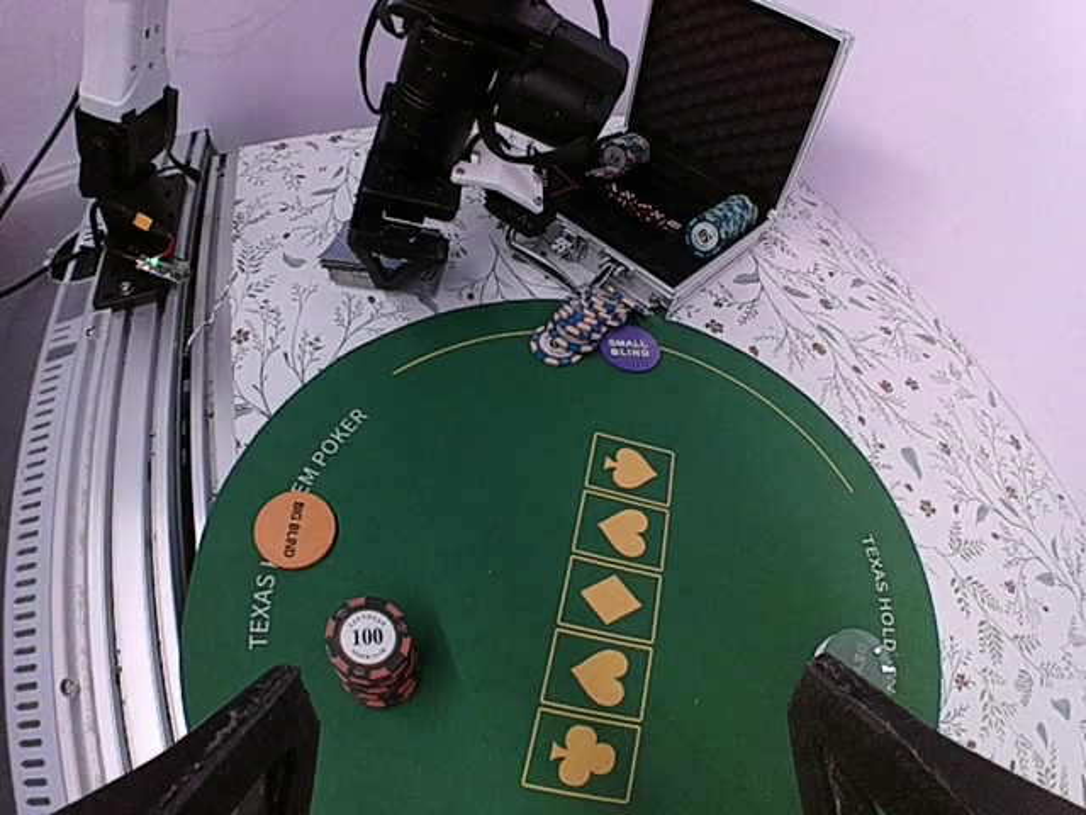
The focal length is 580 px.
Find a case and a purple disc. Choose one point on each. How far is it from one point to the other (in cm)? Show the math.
Case: pixel (737, 75), depth ≈ 47.2 cm
Purple disc: pixel (632, 348), depth ≈ 42.9 cm
Offset in the image plane ≈ 29.9 cm
Depth offset = 47.2 − 42.9 = 4.3 cm
Distance = √(offset in the image plane² + depth offset²) = √(29.9² + 4.3²) = 30.2 cm
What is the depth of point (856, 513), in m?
0.371
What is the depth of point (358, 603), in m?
0.249
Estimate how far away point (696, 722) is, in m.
0.272
